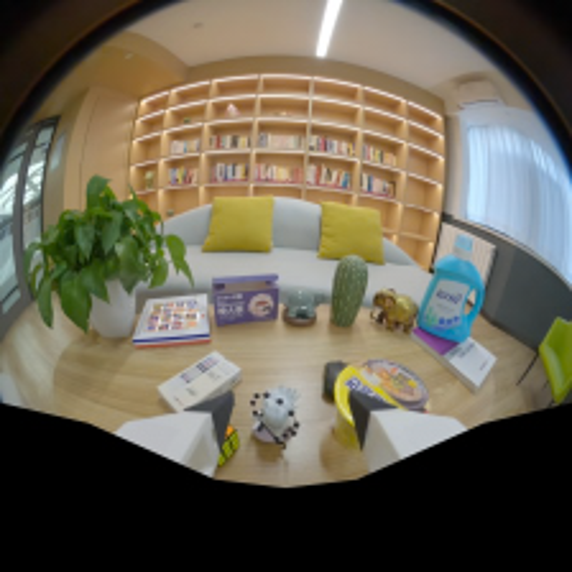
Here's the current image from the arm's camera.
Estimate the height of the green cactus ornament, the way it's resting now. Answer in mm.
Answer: 174 mm
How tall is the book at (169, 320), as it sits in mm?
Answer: 31 mm
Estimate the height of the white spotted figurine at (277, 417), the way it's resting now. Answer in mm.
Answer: 100 mm
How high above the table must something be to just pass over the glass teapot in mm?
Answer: 75 mm
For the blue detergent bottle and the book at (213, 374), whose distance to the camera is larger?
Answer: The blue detergent bottle
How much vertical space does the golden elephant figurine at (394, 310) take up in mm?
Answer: 101 mm
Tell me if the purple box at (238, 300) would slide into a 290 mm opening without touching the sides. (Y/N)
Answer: Y
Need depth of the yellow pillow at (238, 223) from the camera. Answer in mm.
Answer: 1228 mm
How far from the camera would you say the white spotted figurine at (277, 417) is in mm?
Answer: 229 mm
